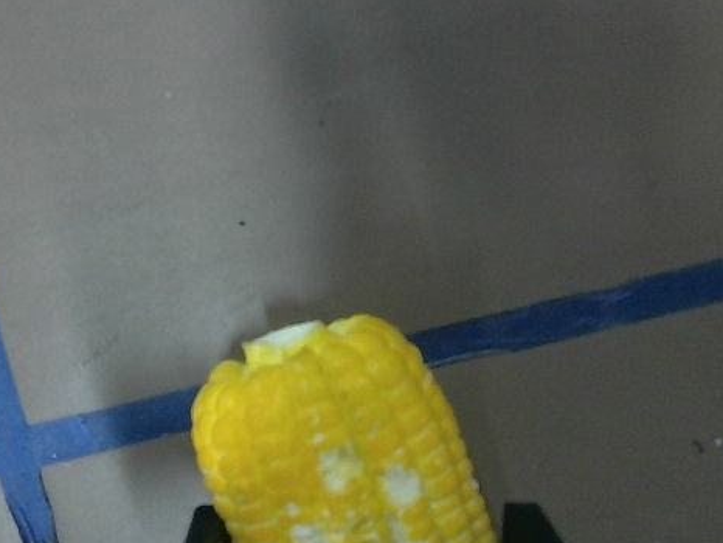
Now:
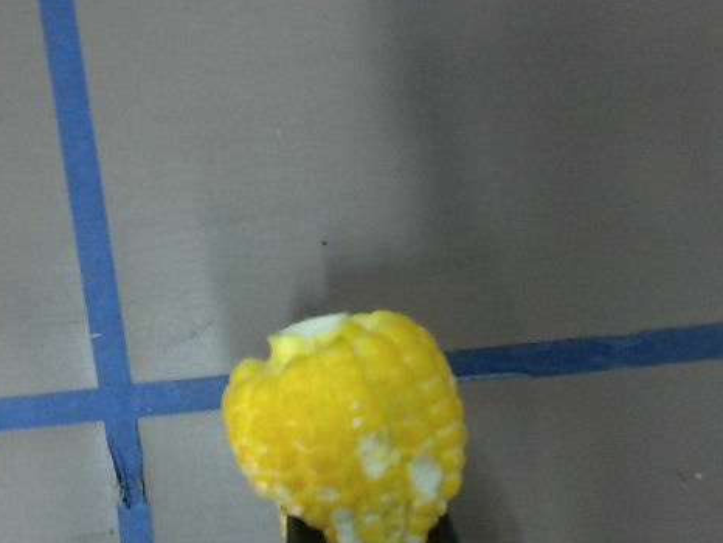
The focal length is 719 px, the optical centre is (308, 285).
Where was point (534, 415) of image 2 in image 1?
[519, 397]
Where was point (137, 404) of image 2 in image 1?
[37, 450]
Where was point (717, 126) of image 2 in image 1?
[687, 28]
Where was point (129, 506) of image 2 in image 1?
out of view
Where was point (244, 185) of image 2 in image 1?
[134, 164]
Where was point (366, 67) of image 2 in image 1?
[265, 3]
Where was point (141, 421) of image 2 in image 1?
[46, 470]
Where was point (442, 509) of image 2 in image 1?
moved
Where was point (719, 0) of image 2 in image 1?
out of view
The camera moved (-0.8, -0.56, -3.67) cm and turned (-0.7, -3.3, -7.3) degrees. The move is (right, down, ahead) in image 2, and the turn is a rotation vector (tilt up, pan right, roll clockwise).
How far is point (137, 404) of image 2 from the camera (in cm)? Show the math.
In image 1: (37, 450)
Lens distortion: small
Without the rotation = (37, 450) rotated by (0.7, 3.3, 7.3) degrees = (66, 405)
Shift in x = 66 - 137 = -71 px
Pixels from centre = 66 - 308 = -242 px
Depth = (focal length × move right - pixels from centre × move ahead) / shift = (719 × (-0.8) - (-242) × (-3.67)) / (-71) = (-575.2 - 888.14) / (-71) = -1463.34 / (-71) = 20.6 cm
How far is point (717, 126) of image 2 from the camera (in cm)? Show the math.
In image 1: (687, 28)
Lens distortion: small
Without the rotation = (687, 28) rotated by (0.7, 3.3, 7.3) degrees = (775, 64)
Shift in y = 64 - 126 = -62 px
Pixels from centre = 64 - 285 = -221 px
Depth = (focal length × move down - pixels from centre × move ahead) / shift = (719 × (-0.56) - (-221) × (-3.67)) / (-62) = (-402.64 - 811.07) / (-62) = -1213.71 / (-62) = 19.6 cm
